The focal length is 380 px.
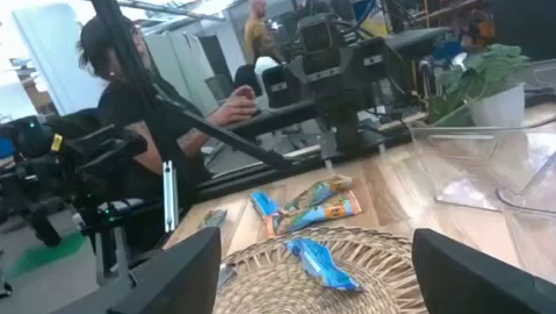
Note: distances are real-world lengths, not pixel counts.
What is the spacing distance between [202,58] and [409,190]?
507.2 centimetres

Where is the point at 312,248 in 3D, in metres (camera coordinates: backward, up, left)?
(-0.429, -0.105, -0.040)

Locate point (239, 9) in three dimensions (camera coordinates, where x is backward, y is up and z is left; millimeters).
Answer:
(-5076, 1923, 502)

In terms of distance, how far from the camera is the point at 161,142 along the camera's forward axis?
765mm

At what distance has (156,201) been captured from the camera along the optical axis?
0.849 m

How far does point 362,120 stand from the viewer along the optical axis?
813mm

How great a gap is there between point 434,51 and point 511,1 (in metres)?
3.404

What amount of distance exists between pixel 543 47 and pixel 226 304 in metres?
4.426

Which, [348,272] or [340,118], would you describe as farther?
[340,118]

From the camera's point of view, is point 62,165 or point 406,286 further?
point 62,165

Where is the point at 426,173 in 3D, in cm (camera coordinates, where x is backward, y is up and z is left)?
(-56.8, -2.6, -22.5)

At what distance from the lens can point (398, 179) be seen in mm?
589

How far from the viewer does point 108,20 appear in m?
0.721

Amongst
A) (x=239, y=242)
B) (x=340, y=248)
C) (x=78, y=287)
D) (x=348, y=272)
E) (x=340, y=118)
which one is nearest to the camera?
(x=348, y=272)

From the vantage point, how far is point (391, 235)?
437 mm

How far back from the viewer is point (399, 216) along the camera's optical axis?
18.88 inches

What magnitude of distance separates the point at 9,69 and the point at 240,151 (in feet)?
14.231

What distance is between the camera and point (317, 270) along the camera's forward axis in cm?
38.4

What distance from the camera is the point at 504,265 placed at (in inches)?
3.14

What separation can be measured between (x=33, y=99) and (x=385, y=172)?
4576 millimetres

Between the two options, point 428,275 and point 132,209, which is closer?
point 428,275

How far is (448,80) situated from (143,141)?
61.7cm

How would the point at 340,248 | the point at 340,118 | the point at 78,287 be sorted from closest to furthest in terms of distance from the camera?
the point at 340,248
the point at 340,118
the point at 78,287
